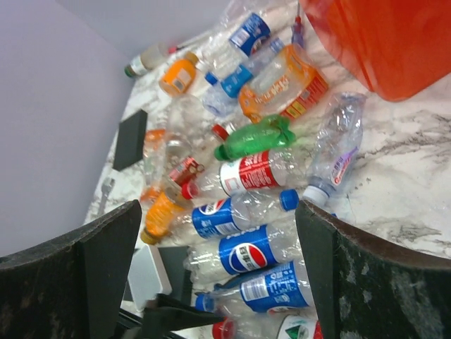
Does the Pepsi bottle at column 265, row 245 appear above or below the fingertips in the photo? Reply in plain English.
In the photo, the Pepsi bottle at column 265, row 245 is below the fingertips.
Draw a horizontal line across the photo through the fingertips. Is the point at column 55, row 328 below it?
Yes.
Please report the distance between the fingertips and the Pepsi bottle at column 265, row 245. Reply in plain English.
9.6 inches.
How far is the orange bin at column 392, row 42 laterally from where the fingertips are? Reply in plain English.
Around 7.4 inches right.
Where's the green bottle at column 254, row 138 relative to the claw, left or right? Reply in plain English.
My answer: right.
